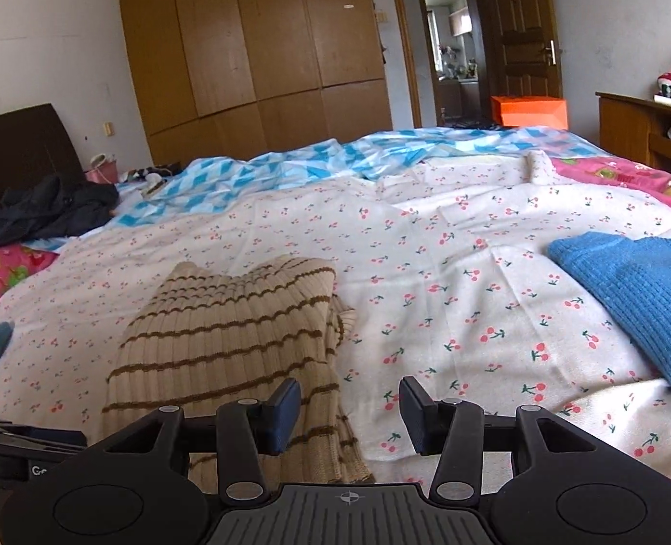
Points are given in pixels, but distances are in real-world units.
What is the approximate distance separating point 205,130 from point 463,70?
4.283 metres

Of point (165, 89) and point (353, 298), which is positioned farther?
point (165, 89)

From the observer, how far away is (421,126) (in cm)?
277.5

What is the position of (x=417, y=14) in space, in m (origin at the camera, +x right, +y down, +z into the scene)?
(0.887, -2.970, 3.249)

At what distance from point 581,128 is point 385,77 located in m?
1.321

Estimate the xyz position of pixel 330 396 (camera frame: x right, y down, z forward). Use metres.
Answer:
(-0.003, 0.064, 0.179)

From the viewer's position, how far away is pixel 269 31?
6.212ft

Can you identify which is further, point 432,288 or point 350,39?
point 350,39

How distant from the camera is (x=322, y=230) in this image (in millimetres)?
494

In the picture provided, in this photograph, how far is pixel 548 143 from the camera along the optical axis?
0.790 meters

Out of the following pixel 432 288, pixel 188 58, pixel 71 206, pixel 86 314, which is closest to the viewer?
pixel 432 288

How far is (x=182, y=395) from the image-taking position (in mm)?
204

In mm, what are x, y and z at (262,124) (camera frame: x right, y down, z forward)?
(-481, -975, 2200)

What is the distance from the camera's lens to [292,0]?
179.3cm

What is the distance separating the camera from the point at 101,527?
38 millimetres

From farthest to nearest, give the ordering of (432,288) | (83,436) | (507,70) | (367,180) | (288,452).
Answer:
(507,70) → (367,180) → (432,288) → (83,436) → (288,452)

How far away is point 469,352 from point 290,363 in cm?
12.9

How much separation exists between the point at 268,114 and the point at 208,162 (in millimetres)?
1156

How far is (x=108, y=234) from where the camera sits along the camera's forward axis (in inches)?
28.85

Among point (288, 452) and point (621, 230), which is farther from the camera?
point (621, 230)

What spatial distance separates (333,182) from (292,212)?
149mm

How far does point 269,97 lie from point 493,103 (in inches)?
58.87

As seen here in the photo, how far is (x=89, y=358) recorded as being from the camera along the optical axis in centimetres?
32.7
